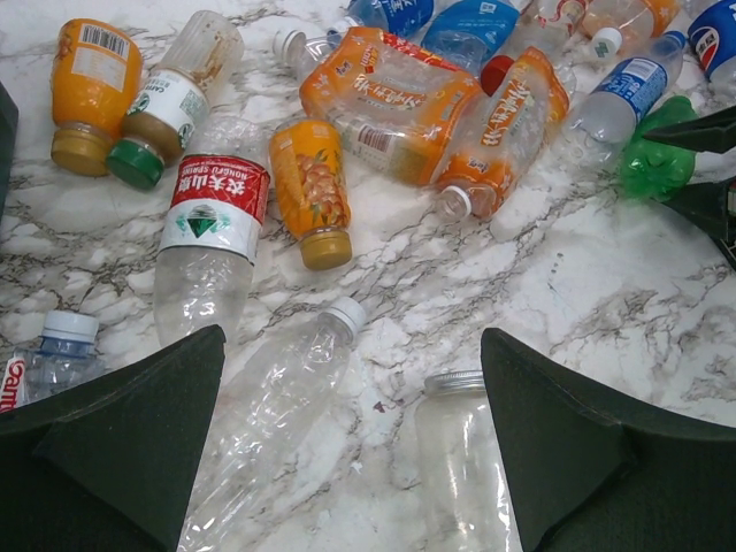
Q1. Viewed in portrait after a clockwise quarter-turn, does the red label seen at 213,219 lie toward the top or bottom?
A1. Top

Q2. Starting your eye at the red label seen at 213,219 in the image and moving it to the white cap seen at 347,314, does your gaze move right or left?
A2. Right

